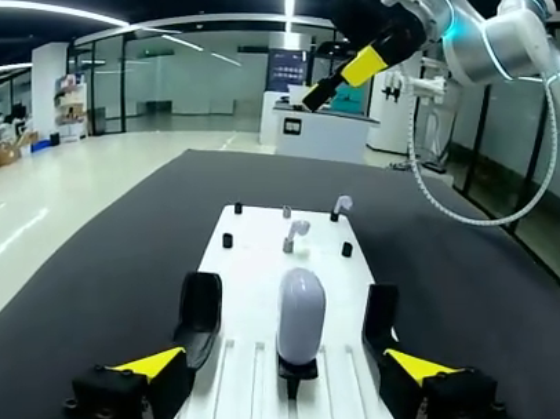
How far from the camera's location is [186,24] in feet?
13.59

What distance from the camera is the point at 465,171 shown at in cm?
317.6

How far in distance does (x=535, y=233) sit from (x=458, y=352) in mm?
2929

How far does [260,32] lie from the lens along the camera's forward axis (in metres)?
4.21

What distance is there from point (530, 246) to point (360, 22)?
9.656 feet

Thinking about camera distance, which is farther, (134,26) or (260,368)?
(134,26)

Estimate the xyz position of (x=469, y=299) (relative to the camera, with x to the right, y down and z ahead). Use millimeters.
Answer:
(188, 84, 234)

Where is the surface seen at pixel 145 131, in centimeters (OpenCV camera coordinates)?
(-244.0, -147.7, 479.1)

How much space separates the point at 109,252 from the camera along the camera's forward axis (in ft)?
0.90

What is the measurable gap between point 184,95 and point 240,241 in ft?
16.50

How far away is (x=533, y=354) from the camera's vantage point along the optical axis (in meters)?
0.16

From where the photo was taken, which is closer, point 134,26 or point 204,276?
point 204,276

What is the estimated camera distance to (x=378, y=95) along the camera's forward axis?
3792mm

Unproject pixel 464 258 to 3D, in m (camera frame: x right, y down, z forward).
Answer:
(0.234, 0.056, 0.313)

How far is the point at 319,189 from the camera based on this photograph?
50.6cm

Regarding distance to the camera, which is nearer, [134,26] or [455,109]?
[455,109]

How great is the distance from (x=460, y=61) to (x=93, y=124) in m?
6.06

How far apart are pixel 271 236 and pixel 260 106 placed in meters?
4.66

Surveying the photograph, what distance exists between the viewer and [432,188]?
617 millimetres

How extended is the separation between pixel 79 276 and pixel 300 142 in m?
2.43

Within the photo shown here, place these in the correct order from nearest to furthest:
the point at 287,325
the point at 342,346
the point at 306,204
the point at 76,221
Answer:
the point at 287,325 → the point at 342,346 → the point at 306,204 → the point at 76,221

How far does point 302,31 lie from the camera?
164.57 inches

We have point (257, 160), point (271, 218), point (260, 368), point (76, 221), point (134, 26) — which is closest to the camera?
point (260, 368)
